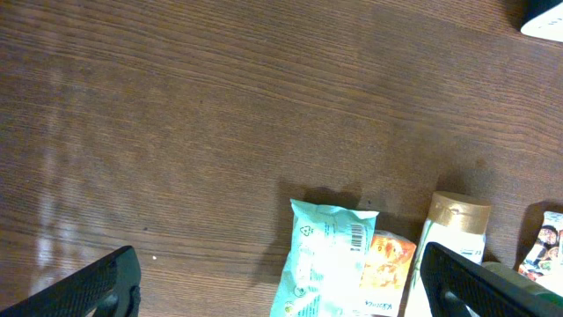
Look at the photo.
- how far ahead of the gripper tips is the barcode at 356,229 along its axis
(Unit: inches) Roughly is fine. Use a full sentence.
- The barcode at 356,229 lies ahead of the gripper tips, along the gripper axis, by 5 inches.
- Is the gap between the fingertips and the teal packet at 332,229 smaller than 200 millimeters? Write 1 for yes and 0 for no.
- 1
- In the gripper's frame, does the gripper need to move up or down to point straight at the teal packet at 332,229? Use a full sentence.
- For pointing at the teal packet at 332,229, the required vertical shift in the gripper's frame is down.
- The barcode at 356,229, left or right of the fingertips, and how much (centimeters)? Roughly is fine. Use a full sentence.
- Measured sideways from the fingers, the position of the barcode at 356,229 is 7 centimeters right.
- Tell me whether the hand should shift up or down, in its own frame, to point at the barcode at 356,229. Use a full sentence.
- In the gripper frame, pointing straight at the barcode at 356,229 requires the gripper to move down.
